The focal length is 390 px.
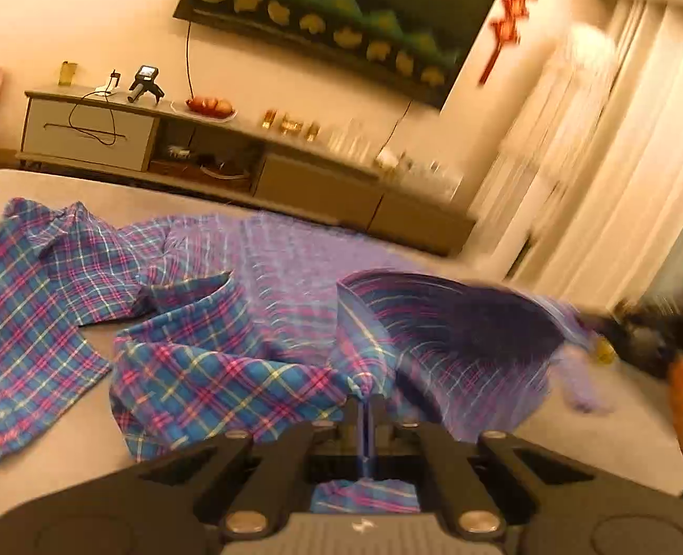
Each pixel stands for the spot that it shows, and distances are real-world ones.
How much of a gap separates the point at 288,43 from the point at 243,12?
11.21 inches

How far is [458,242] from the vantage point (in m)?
2.221

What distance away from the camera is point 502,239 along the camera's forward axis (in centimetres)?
221.5

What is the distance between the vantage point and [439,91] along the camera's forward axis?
1.991m

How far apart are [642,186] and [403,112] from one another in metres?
1.447

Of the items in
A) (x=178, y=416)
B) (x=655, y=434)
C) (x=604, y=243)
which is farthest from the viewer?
(x=604, y=243)

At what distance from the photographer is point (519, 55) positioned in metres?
2.053

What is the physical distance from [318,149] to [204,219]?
4.582ft

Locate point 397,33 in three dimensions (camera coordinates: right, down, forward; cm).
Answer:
(26.2, -126.7, 174.5)

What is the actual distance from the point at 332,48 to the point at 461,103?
0.882 metres

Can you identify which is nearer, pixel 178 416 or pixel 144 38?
pixel 178 416

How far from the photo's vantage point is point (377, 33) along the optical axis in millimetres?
1728

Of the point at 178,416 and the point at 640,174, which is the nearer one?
the point at 178,416

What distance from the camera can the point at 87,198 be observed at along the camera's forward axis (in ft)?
1.713

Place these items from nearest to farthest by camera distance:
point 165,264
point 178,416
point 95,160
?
1. point 178,416
2. point 165,264
3. point 95,160

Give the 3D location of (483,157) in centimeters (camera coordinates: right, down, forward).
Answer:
(91.3, -80.8, 240.2)

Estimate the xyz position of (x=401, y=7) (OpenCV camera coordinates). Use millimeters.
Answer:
(280, -1395, 1666)

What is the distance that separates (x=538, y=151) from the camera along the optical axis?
202.9 cm

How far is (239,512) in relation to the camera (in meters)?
0.061

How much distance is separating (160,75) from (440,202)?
5.408 feet

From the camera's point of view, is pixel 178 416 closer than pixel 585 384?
Yes

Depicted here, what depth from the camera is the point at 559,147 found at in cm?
196.2

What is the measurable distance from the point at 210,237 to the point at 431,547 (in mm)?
536
